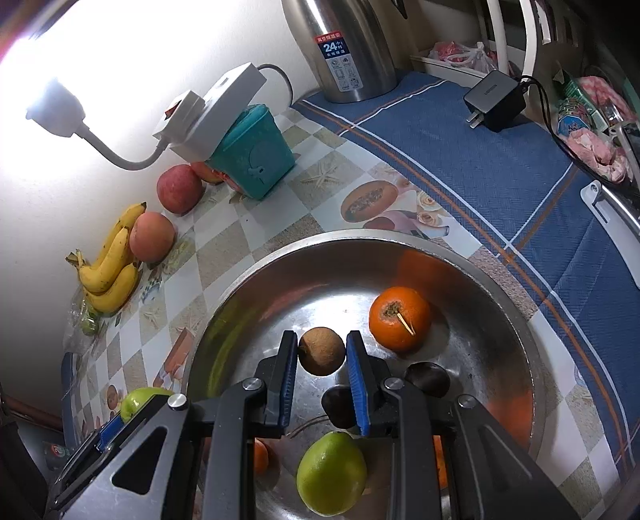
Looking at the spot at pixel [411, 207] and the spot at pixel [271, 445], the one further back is the spot at pixel [411, 207].
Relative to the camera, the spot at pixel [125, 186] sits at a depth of 31.1 centimeters.
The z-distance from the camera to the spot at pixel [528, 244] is 12.9 centimeters.
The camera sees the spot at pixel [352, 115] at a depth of 27.4 centimeters.
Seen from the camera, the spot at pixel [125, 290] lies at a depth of 29.5 centimeters.
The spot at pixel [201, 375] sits 16.2 centimeters from the camera.
